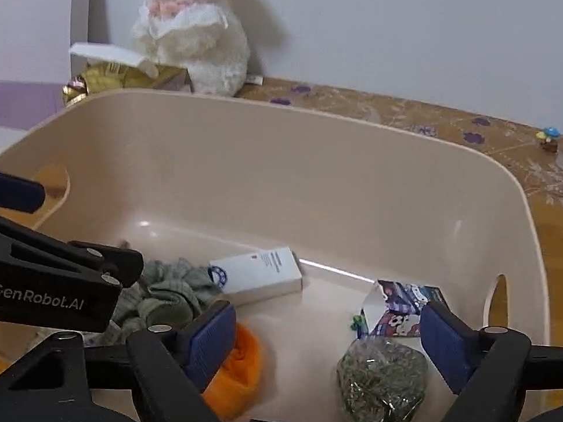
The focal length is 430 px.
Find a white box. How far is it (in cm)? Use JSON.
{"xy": [262, 272], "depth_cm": 28.9}
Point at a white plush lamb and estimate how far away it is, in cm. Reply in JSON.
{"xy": [192, 17], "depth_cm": 45.0}
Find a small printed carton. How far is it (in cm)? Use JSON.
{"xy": [401, 307], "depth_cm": 25.6}
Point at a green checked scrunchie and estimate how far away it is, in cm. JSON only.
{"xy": [163, 295], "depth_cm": 23.9}
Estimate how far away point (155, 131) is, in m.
0.29
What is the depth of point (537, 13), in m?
0.47
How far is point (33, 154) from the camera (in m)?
0.23
